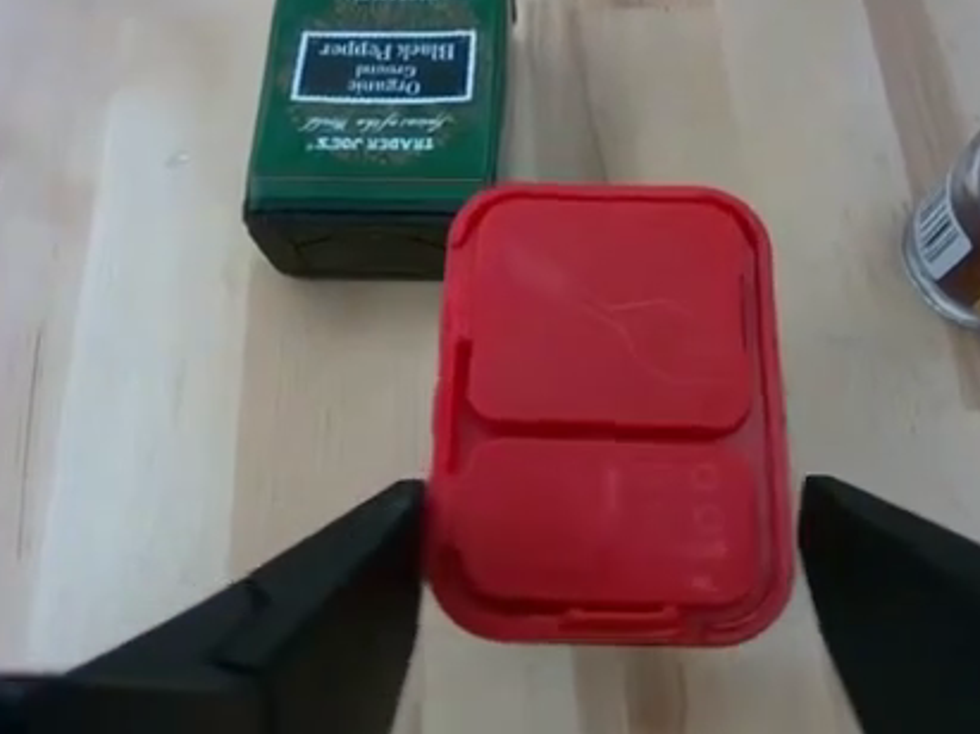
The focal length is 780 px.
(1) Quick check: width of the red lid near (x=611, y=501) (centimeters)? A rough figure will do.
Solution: 5 centimeters.
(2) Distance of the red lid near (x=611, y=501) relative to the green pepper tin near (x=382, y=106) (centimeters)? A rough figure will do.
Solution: 12 centimeters.
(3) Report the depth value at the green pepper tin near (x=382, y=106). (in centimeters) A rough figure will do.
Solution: 18 centimeters.
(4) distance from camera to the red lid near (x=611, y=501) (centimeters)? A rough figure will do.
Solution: 10 centimeters.
